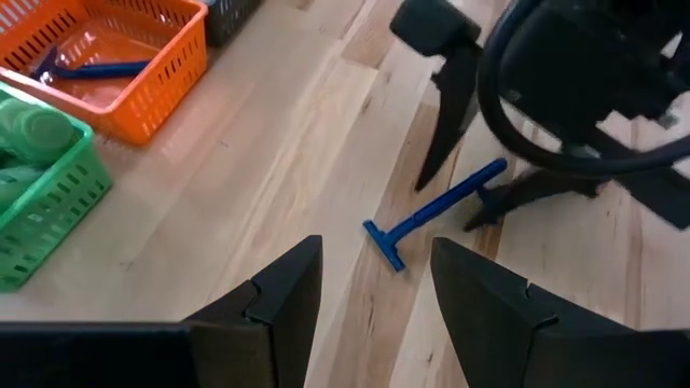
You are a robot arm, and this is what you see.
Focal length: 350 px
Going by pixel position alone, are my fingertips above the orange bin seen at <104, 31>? No.
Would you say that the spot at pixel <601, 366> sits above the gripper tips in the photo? No.
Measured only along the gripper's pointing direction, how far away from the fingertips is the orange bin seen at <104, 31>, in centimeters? 24.2 cm.
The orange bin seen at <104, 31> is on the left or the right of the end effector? Left.
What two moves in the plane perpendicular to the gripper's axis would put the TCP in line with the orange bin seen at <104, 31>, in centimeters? 22.7 cm to the left; 8.9 cm up.
